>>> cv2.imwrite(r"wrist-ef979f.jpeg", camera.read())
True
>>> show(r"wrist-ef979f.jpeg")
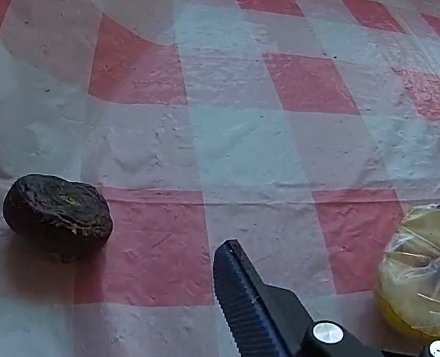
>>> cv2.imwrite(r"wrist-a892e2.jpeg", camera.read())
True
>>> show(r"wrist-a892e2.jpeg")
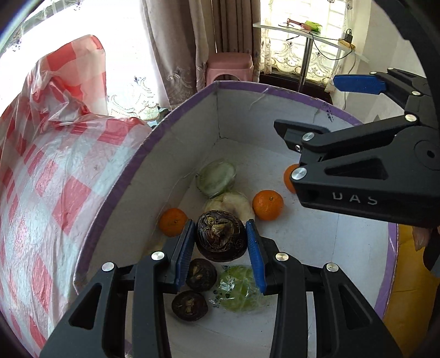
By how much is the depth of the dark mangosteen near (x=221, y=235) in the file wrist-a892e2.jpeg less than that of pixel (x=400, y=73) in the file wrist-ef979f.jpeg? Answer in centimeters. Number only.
19.9
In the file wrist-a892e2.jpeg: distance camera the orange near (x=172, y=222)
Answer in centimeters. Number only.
19.6
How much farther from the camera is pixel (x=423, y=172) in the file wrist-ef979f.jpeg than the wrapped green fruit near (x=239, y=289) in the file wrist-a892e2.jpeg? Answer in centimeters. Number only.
9.3
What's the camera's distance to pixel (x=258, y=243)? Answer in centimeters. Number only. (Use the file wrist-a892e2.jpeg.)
9.0
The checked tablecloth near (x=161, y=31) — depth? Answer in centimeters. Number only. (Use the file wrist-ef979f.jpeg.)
26.2
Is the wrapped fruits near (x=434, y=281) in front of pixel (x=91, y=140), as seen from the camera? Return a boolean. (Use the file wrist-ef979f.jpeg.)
True
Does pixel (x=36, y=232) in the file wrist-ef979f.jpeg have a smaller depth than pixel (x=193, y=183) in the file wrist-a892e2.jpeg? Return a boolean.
True
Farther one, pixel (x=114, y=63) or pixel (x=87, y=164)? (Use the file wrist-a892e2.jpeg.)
pixel (x=114, y=63)
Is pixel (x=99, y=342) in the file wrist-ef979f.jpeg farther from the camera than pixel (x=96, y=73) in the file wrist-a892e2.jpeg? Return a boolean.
False
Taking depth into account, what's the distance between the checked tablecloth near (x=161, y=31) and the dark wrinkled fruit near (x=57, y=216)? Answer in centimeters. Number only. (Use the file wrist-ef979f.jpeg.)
16.6
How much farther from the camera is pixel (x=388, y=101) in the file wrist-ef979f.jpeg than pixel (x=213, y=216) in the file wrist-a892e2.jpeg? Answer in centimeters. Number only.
16.1
